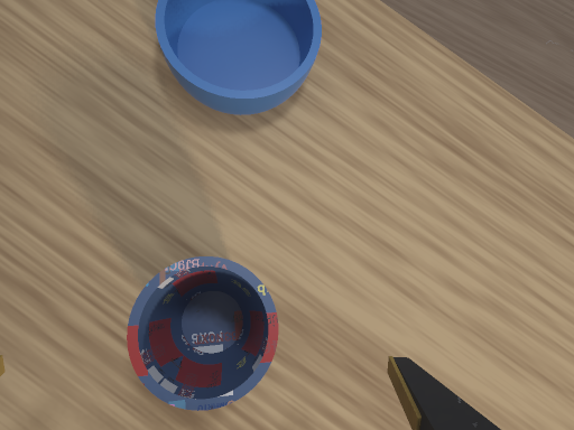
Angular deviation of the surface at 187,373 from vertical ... 8 deg
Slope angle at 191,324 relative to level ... 0 deg
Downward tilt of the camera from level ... 76 deg
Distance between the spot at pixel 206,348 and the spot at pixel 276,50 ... 6.3 inches
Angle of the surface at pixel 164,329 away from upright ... 10 deg
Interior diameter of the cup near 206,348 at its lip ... 1.7 inches
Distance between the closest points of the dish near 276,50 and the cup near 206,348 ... 3.2 inches
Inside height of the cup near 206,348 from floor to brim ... 2.2 inches
